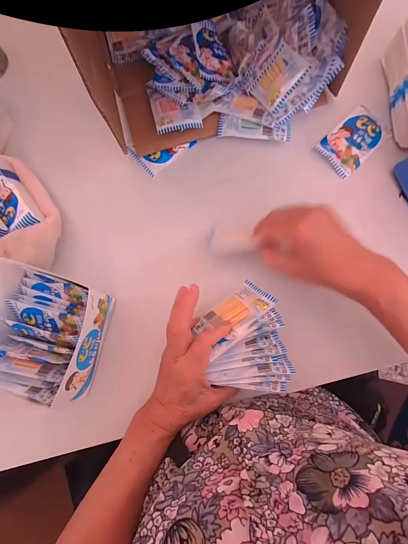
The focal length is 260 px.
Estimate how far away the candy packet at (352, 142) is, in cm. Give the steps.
Endpoints: (329, 164), (377, 119)
Actual size ~ 9.4 cm
Size in the image = sqrt((377 - 329)**2 + (164 - 119)**2) = 66 px
Distance from the camera = focal length * actual size / size in the image = 260 * 9.4 / 66 = 37.0 cm
